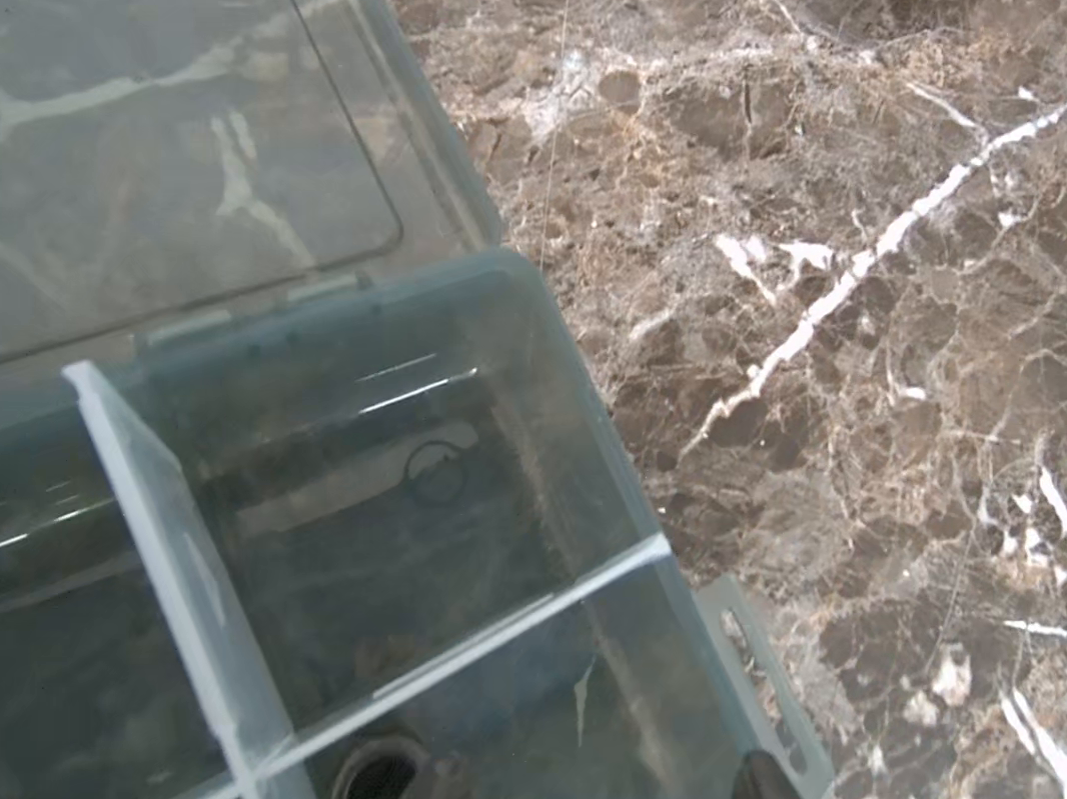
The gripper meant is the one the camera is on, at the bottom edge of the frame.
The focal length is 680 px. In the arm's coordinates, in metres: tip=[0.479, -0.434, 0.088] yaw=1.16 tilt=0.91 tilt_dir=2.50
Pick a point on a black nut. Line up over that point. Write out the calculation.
Black nut: at (375, 783)
Spot straight below the gripper: (518, 766)
Gap right in the picture ≈ -0.031 m
Gap up in the picture ≈ -0.002 m
Picture right, in the arm's axes = (cos(yaw), sin(yaw)) = (cos(1.16), sin(1.16)) = (0.399, 0.917)
Picture up, in the arm's axes = (-sin(yaw), cos(yaw)) = (-0.917, 0.399)
Move = gap right × picture right + gap up × picture up = -0.031 × (0.399, 0.917) + (-0.002) × (-0.917, 0.399) = (-0.011, -0.029) m
Target = tip + move = (0.479, -0.434) + (-0.011, -0.029) = (0.468, -0.463) m
Length of the move = √((-0.011)² + (-0.029)²) = 0.031 m
Lined up before moving (within 0.02 m)? 0.031 ≥ 0.02, so no
